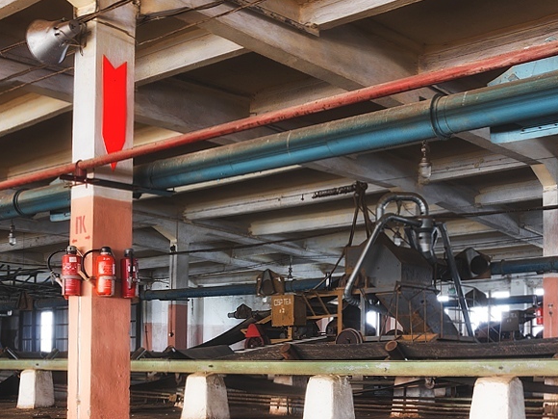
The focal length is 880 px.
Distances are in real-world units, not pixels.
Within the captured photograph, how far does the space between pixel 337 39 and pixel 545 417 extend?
16.7 ft

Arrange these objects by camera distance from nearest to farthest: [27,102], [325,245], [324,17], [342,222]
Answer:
[324,17]
[27,102]
[342,222]
[325,245]

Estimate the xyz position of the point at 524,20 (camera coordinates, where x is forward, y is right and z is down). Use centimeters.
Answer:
(1096, 311, -239)

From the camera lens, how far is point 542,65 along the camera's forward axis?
8503mm

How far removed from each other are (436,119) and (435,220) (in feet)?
19.9

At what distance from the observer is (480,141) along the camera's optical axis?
44.2 feet

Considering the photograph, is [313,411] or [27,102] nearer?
[313,411]

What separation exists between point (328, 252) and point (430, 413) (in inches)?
636

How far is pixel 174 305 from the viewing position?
977 inches

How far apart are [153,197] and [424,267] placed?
9.63m

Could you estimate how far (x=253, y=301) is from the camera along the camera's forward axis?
128 feet

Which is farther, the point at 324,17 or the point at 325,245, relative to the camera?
the point at 325,245

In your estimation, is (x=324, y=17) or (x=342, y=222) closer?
(x=324, y=17)

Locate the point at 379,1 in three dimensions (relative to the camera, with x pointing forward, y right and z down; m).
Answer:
(9.59, 1.11, -2.30)

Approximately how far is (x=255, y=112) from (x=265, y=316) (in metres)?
4.32

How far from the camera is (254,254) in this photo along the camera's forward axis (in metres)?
28.7

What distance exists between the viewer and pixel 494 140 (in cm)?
829

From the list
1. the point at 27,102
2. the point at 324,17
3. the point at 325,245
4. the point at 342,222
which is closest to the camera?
the point at 324,17

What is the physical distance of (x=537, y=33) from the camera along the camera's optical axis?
10.9 m

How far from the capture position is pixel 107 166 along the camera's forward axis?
8.82 meters

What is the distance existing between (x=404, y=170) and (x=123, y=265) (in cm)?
954

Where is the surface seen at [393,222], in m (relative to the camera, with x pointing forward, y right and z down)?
(13.53, 1.78, 0.21)

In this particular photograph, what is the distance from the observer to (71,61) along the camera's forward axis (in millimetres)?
11906
